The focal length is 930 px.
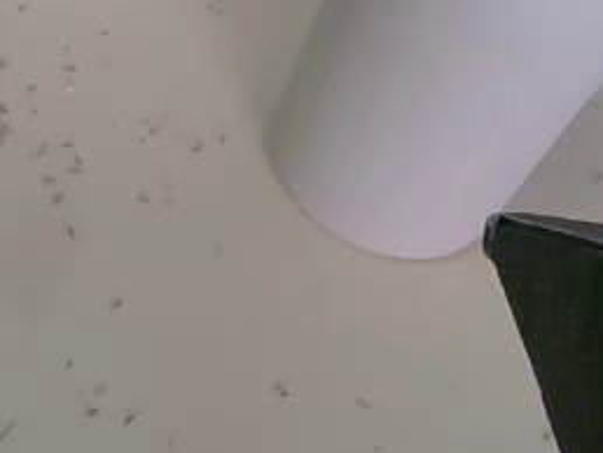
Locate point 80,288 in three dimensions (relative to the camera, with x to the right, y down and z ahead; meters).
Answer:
(-0.057, 0.016, 0.237)

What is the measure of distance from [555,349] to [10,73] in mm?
216

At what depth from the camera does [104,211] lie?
0.254 metres

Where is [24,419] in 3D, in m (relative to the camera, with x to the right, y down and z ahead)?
(-0.064, 0.045, 0.211)

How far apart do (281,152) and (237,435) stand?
0.088m

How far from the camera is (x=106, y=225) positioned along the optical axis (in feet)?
0.827

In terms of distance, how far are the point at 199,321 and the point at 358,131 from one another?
0.065m

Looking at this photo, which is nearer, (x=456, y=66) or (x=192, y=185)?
(x=456, y=66)

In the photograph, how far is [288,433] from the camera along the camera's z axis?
23.5 centimetres

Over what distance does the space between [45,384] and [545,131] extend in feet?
0.446

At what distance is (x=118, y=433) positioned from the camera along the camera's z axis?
0.218 meters

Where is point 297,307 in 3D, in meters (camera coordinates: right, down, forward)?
(-0.002, 0.021, 0.258)

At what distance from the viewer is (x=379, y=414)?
9.74 inches

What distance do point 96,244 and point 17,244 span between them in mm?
22

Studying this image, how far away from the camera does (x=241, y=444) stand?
0.749 feet

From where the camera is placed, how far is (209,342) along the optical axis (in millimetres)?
241

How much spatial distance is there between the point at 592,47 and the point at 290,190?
0.096m

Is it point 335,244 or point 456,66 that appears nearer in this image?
point 456,66

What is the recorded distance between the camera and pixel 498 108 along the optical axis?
0.754 feet

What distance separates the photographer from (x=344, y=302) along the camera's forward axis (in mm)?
265
